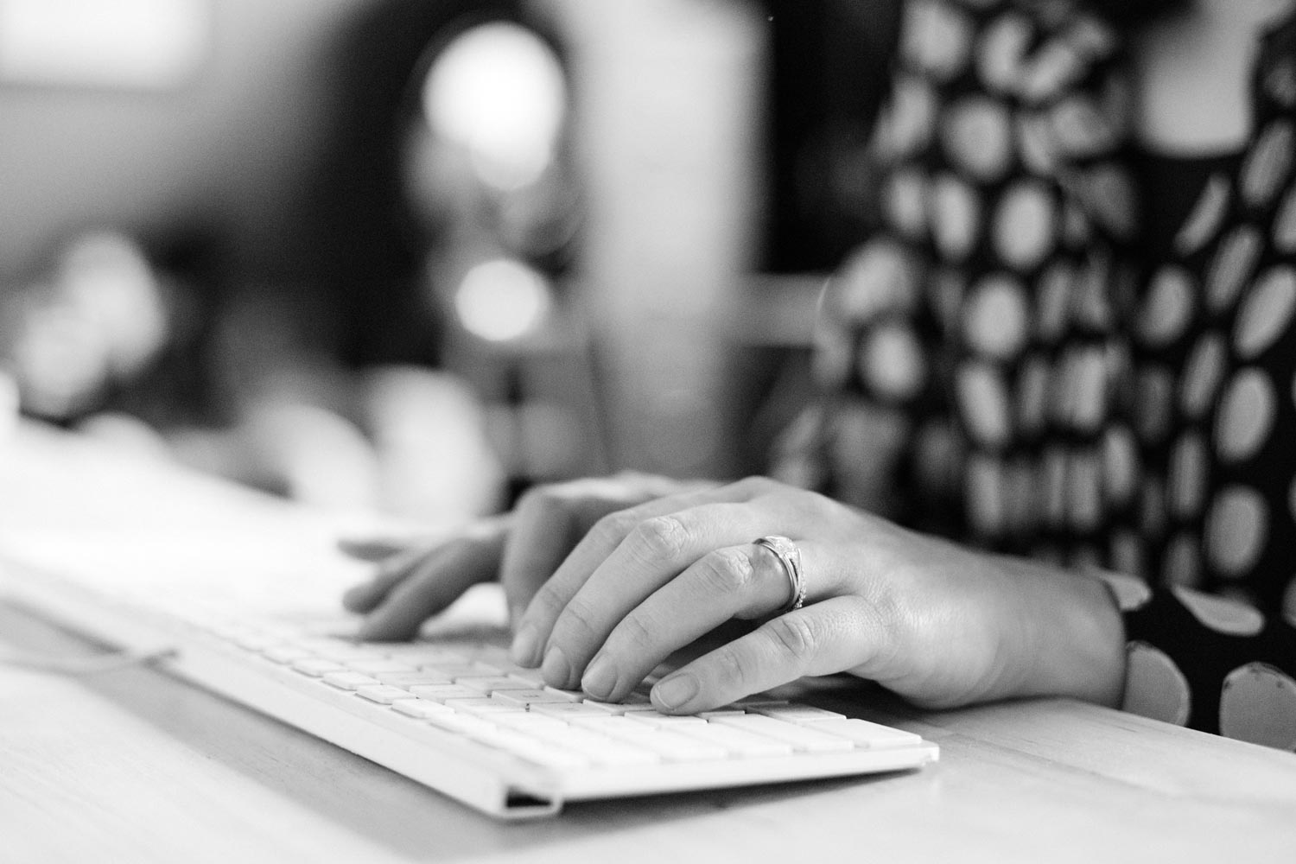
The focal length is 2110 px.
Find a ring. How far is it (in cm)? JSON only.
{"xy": [788, 568], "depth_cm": 51.4}
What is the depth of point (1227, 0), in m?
0.734
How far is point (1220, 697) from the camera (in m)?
0.571
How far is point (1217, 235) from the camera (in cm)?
72.2
